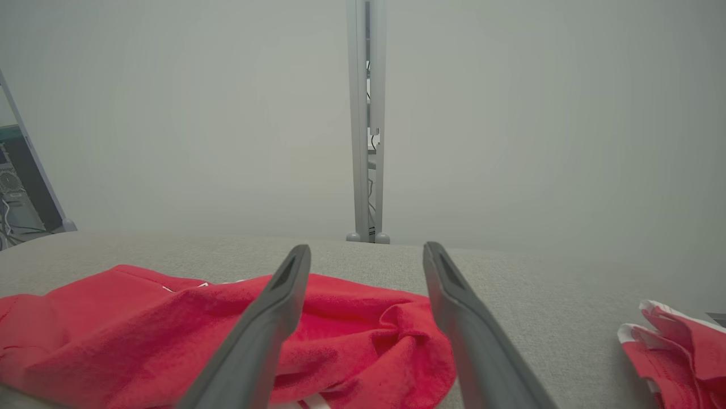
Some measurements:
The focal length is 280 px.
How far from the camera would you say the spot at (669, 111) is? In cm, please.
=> 51.8 cm.
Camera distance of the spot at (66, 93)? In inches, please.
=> 28.5 in.
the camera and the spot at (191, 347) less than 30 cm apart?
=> Yes.
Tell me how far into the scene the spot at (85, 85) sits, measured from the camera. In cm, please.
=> 70.6 cm.
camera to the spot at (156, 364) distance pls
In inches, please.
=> 7.4 in.
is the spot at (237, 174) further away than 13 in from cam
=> Yes.
